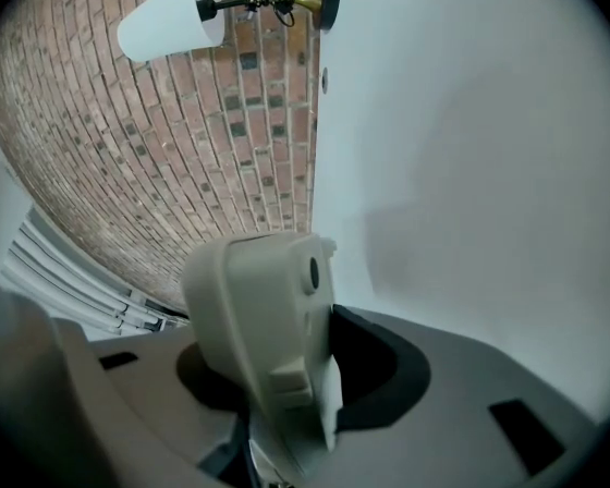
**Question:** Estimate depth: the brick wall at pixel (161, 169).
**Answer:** Around 42.3 cm.

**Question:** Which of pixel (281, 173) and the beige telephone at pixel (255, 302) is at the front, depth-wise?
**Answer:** The beige telephone at pixel (255, 302).

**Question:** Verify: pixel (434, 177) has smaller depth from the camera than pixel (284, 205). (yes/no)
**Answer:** Yes.

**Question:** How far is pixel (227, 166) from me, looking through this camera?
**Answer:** Around 47.1 cm.

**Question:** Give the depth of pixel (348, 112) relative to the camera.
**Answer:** Around 20.7 cm.

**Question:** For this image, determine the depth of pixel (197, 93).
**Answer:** Around 27.6 cm.

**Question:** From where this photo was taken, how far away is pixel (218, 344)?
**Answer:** Around 5.1 cm.

